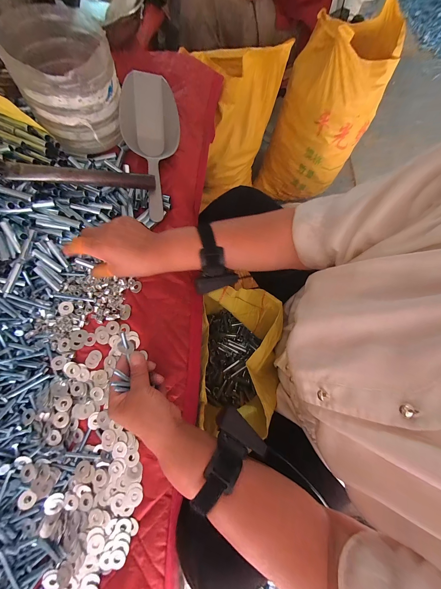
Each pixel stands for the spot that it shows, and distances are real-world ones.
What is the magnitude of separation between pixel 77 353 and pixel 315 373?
1.172 ft

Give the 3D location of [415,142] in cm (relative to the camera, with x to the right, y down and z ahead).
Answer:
(93.2, -72.8, 110.8)

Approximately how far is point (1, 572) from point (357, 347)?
0.52m

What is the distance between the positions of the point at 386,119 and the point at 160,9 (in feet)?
4.53

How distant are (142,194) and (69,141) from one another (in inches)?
5.89

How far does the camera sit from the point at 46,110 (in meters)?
0.37

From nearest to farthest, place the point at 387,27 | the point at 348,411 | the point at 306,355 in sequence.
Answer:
the point at 348,411 → the point at 306,355 → the point at 387,27

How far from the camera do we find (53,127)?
1.298 ft

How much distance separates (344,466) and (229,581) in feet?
0.62

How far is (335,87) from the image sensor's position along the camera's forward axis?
611mm

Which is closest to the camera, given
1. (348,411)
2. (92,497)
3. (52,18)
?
(348,411)

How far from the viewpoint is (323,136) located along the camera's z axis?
2.329 ft

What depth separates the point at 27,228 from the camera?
35.5 cm

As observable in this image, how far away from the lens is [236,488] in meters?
0.25

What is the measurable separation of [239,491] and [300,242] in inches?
11.87

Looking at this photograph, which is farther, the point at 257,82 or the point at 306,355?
the point at 257,82

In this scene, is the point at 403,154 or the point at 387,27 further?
the point at 403,154

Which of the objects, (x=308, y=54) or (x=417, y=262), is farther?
(x=308, y=54)

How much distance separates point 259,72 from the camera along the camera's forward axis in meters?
0.61

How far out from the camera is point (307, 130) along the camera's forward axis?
71.9cm

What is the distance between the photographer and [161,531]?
1.020 ft

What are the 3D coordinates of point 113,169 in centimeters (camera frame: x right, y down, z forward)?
(-20.4, -23.9, 44.2)

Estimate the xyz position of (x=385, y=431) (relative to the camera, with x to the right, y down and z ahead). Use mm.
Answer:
(137, 113, 193)
